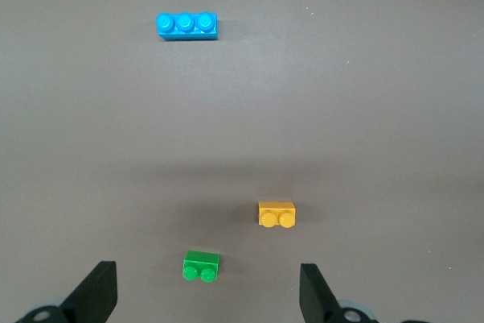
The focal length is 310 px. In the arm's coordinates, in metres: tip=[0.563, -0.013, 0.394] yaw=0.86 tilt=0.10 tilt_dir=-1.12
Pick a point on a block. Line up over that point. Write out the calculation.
Block: at (174, 26)
Going straight down, the gripper lands at: (232, 145)
Gap right in the image ≈ -0.087 m
Gap up in the image ≈ 0.197 m
Image right, in the arm's axes = (cos(yaw), sin(yaw)) = (cos(0.86), sin(0.86)) = (0.652, 0.758)
Image up, in the arm's axes = (-sin(yaw), cos(yaw)) = (-0.758, 0.652)
Move = gap right × image right + gap up × image up = -0.087 × (0.652, 0.758) + 0.197 × (-0.758, 0.652) = (-0.206, 0.062) m
Goal = tip + move = (0.563, -0.013) + (-0.206, 0.062) = (0.357, 0.049) m
Length of the move = √((-0.206)² + 0.062²) = 0.215 m
Lined up before the move (within 0.02 m)? 0.215 ≥ 0.02, so no
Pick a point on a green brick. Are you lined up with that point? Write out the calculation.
Green brick: at (200, 264)
Going straight down, the gripper lands at: (232, 145)
Gap right in the image ≈ -0.061 m
Gap up in the image ≈ -0.208 m
Image right, in the arm's axes = (cos(yaw), sin(yaw)) = (cos(0.86), sin(0.86)) = (0.652, 0.758)
Image up, in the arm's axes = (-sin(yaw), cos(yaw)) = (-0.758, 0.652)
Move = gap right × image right + gap up × image up = -0.061 × (0.652, 0.758) + (-0.208) × (-0.758, 0.652) = (0.118, -0.182) m
Goal = tip + move = (0.563, -0.013) + (0.118, -0.182) = (0.681, -0.195) m
Length of the move = √(0.118² + (-0.182)²) = 0.217 m
Lined up (within 0.02 m)? 0.217 ≥ 0.02, so no
